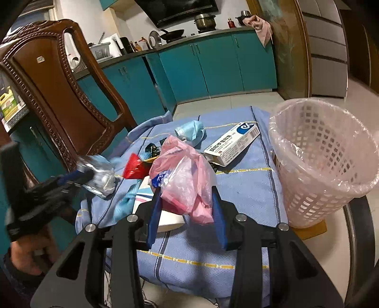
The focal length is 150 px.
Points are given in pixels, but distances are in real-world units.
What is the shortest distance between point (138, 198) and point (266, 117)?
369 mm

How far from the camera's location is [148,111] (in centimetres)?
119.9

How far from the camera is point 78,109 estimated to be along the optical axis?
297 mm

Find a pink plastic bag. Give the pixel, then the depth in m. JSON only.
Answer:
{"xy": [185, 175], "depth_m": 0.114}

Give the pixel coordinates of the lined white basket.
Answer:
(324,161)

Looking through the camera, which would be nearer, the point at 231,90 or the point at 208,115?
the point at 208,115

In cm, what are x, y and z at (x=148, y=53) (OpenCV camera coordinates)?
(-38.6, -98.8, 114.4)

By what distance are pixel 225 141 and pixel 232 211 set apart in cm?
19.5

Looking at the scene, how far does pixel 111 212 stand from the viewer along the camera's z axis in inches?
10.26

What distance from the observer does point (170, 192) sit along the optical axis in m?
0.106

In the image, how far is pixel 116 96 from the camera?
423 millimetres

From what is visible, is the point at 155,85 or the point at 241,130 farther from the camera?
the point at 155,85

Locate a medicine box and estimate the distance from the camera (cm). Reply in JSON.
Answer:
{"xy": [233, 142], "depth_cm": 25.2}

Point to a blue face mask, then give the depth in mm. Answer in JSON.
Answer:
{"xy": [191, 131], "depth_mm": 314}

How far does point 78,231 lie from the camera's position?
21.8 centimetres

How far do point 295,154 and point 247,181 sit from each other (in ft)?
0.292

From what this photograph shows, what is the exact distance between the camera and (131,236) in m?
0.061

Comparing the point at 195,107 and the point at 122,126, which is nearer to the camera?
the point at 122,126

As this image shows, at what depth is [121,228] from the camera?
0.064 metres

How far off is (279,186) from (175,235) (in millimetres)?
176

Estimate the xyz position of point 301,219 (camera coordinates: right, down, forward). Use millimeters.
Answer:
(254, 147, 225)
